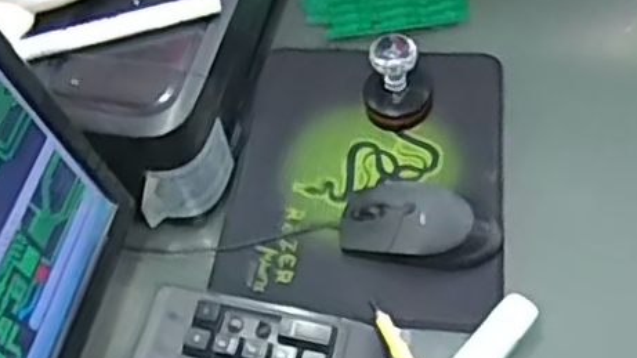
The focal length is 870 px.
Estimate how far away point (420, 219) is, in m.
0.61
